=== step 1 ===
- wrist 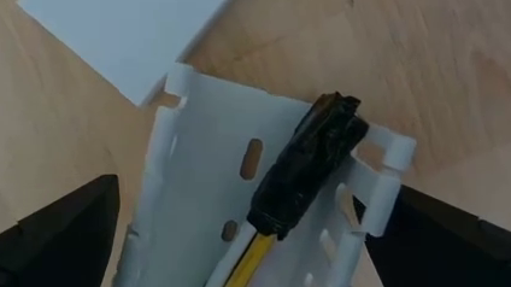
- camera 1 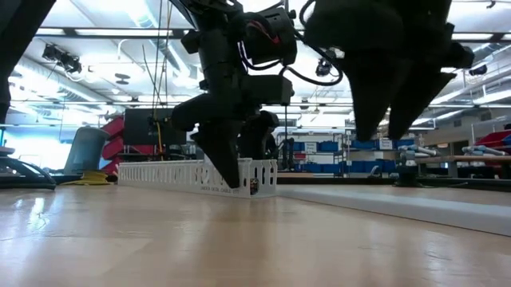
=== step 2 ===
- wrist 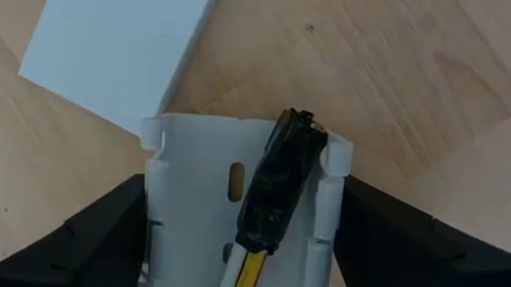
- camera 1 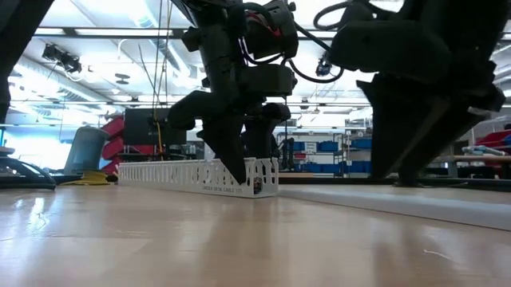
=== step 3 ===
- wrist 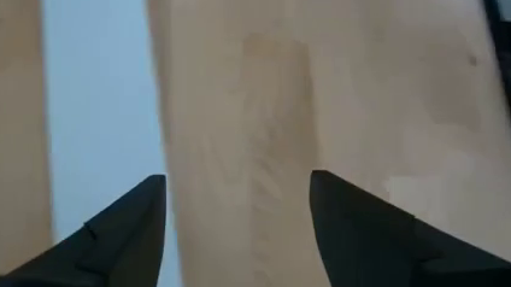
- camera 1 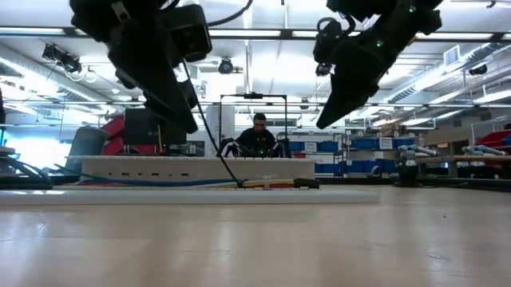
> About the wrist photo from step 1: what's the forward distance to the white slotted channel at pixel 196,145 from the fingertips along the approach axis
Looks like 1.1 cm.
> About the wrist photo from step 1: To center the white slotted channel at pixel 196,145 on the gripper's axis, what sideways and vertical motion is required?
Slide 1.1 cm to the left and 1.0 cm up.
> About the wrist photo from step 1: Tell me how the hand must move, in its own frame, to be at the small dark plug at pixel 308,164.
Head 1.8 cm to the right, 1.1 cm up and 0.5 cm back.
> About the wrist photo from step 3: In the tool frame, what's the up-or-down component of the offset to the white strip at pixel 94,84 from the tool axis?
Moving 0.9 cm up aligns it.
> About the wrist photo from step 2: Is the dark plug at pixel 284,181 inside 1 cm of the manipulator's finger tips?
No
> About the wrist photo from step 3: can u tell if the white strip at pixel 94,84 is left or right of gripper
Left for the white strip at pixel 94,84.
